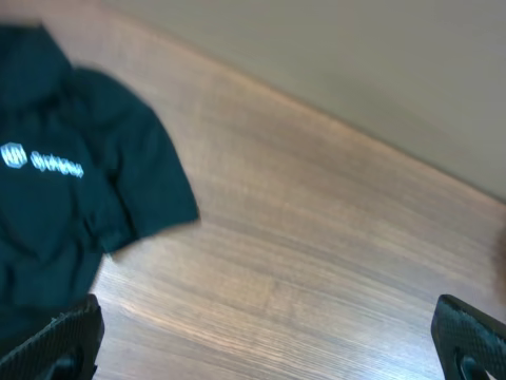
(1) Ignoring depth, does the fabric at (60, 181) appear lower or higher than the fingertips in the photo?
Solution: higher
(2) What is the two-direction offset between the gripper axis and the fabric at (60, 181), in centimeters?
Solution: 25.0 left, then 9.5 down
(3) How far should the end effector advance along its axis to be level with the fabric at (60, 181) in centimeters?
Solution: 29.7
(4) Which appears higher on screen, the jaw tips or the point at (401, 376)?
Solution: the jaw tips
